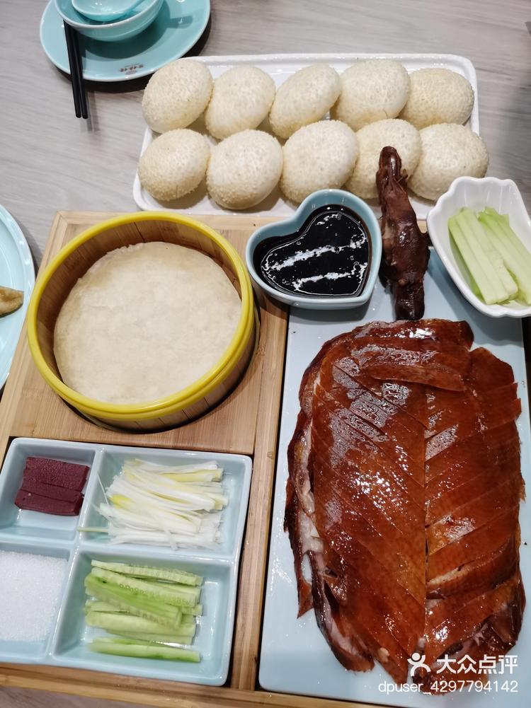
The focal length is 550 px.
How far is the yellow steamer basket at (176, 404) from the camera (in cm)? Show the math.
Opposite edges: (26, 317), (258, 319)
Real span: about 18.9 cm
Span in the image = sqrt((258 - 26)^2 + (319 - 317)^2) = 232 px
Depth = focal length * real span / span in the image = 550 * 18.9 / 232 = 44.8 cm
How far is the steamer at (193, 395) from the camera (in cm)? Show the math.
Opposite edges: (26, 321), (258, 321)
Real span: about 18.9 cm
Span in the image = 258 - 26 = 232 px
Depth = focal length * real span / span in the image = 550 * 18.9 / 232 = 44.8 cm
